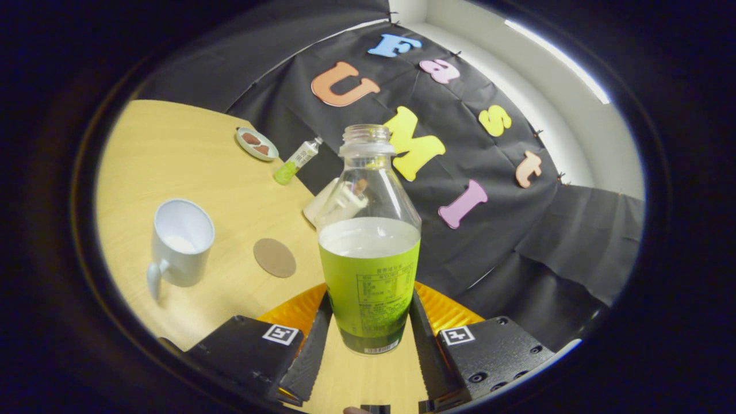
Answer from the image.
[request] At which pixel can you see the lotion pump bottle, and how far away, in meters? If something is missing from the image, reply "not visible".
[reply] not visible
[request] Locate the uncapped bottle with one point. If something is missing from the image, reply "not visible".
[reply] (369, 241)
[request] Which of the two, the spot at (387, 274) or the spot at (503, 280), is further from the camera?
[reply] the spot at (503, 280)
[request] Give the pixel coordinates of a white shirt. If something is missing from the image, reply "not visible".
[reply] not visible
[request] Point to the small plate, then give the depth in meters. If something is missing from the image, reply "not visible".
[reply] (256, 144), 0.595 metres
